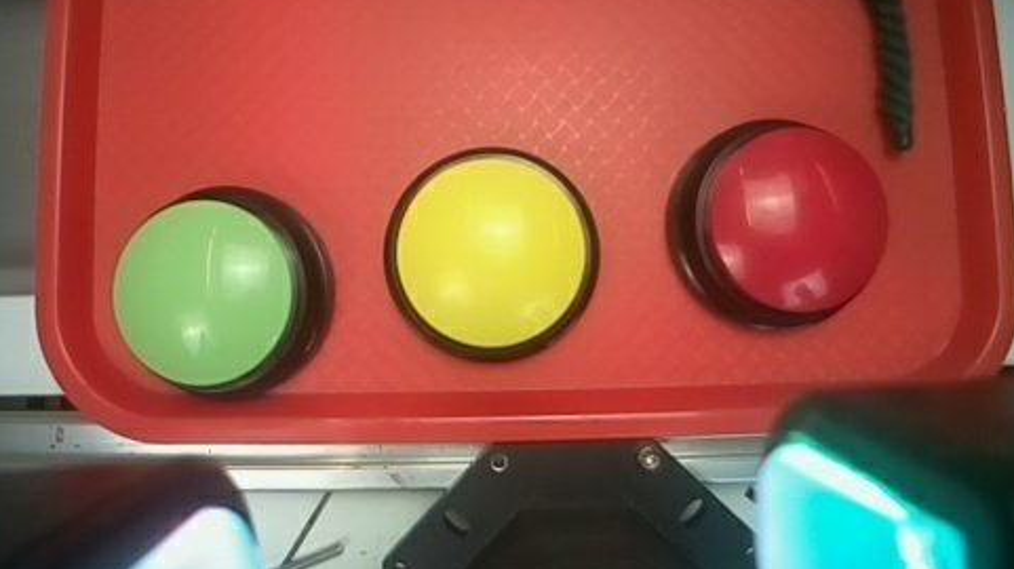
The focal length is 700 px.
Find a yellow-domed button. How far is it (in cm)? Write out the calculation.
Position in the image: (490, 251)
Opposite edges: (417, 180), (565, 328)
Span in pixels = sqrt((565 - 417)^2 + (328 - 180)^2) = 209 px
True span ≈ 8.1 cm
Distance from the camera = focal length * true span / span in pixels = 700 * 8.1 / 209 = 27.1 cm
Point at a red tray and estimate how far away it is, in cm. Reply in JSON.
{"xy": [298, 11], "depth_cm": 30.1}
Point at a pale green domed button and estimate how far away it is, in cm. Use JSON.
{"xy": [205, 291], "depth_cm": 25.7}
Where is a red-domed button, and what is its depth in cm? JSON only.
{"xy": [797, 220], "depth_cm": 26.3}
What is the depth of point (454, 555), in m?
0.262
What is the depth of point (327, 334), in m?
0.292
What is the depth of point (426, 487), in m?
0.287
